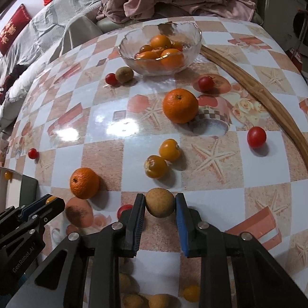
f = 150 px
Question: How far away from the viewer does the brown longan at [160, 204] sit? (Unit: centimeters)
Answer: 10.7 centimeters

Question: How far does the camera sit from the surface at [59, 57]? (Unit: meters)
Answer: 0.346 meters

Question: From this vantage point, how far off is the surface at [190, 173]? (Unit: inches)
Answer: 5.6 inches

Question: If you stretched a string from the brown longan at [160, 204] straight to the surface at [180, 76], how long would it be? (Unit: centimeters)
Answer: 17.1 centimeters

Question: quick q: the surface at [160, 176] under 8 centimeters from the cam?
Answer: no

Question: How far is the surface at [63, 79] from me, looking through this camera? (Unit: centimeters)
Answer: 27.9 centimeters

